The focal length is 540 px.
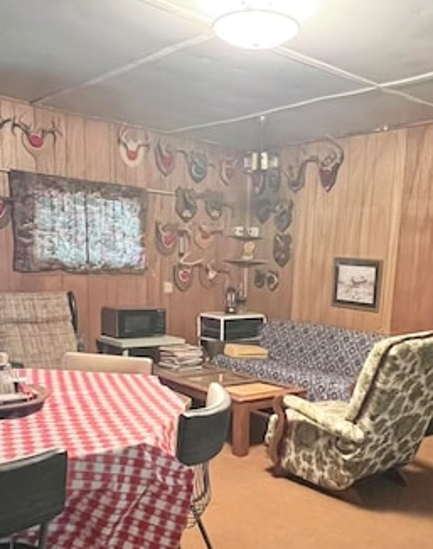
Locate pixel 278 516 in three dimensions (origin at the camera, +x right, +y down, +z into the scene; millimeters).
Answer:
(338, 1302, 2695)

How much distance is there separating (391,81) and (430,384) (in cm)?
187

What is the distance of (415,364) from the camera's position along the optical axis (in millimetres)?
2626

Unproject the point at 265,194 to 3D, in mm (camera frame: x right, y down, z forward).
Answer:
(530, -743, 5565)

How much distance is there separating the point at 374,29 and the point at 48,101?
267cm

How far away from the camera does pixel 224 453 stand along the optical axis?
3652 mm

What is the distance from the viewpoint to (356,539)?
2.43 meters

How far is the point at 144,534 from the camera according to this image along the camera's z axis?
5.29 feet

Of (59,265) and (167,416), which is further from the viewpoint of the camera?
(59,265)

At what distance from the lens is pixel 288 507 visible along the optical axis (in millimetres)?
2793

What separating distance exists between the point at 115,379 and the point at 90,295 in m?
2.46

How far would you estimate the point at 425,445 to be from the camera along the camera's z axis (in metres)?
3.82

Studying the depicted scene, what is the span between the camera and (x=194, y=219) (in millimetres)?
5475

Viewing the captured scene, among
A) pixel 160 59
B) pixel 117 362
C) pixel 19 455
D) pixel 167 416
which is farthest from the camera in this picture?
pixel 160 59

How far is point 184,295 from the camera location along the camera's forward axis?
5457mm

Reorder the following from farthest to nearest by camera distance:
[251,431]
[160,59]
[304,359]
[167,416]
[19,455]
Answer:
[304,359] → [251,431] → [160,59] → [167,416] → [19,455]

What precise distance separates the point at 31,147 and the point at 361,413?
3313mm

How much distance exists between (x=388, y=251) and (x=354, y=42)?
6.85ft

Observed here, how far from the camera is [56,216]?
4622 mm

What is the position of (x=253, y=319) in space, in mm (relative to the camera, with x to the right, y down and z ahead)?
(380, 470, 5097)

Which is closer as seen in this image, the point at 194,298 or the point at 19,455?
the point at 19,455

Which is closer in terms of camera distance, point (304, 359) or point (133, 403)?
point (133, 403)

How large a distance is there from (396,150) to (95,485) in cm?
388
